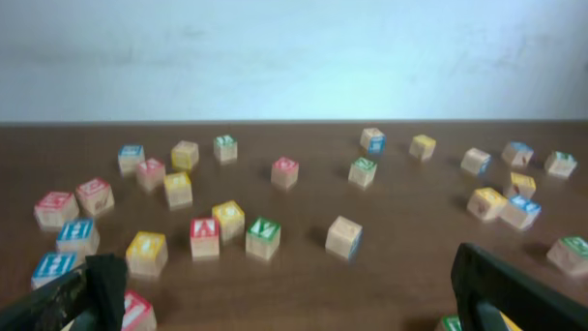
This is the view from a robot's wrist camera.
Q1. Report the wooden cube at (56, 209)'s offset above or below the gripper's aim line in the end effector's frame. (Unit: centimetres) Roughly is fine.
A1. Down: 14 cm

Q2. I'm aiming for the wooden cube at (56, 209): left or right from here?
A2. Left

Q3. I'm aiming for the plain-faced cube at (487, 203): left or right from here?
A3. Right

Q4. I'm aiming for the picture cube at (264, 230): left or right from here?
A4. Left

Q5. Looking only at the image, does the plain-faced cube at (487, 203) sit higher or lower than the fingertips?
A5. Higher

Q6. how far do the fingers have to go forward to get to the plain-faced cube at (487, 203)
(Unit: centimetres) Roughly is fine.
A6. 29 cm

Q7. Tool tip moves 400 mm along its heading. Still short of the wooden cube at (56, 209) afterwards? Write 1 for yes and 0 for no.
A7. 0

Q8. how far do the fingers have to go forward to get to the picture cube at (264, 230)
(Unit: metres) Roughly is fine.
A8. 0.21 m

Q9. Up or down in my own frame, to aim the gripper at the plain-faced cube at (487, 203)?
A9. Down

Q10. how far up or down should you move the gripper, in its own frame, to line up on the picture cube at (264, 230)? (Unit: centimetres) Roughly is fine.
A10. Down: 16 cm

